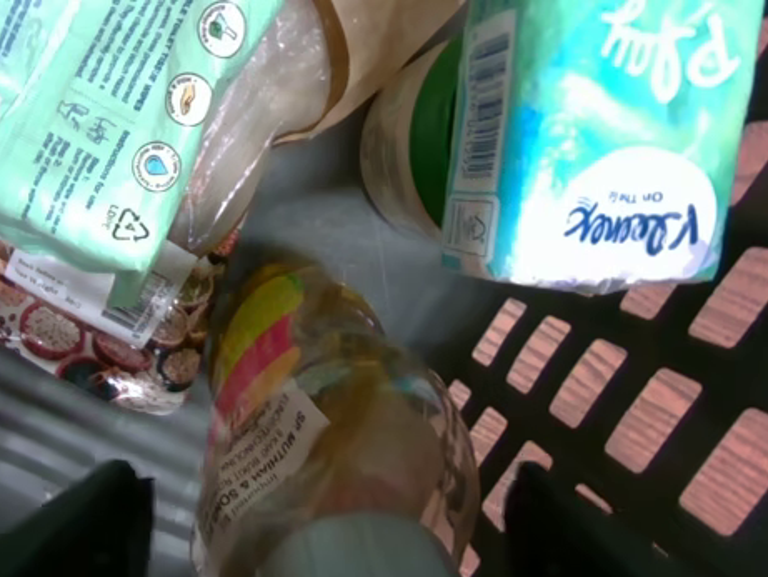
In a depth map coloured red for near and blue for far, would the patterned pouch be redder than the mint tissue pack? No
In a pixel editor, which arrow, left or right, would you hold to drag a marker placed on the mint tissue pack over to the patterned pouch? Left
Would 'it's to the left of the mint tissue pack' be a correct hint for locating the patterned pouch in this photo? Yes
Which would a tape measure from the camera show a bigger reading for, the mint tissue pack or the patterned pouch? The patterned pouch
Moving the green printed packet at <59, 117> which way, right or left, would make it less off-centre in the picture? Right
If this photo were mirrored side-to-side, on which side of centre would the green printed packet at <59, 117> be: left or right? Right
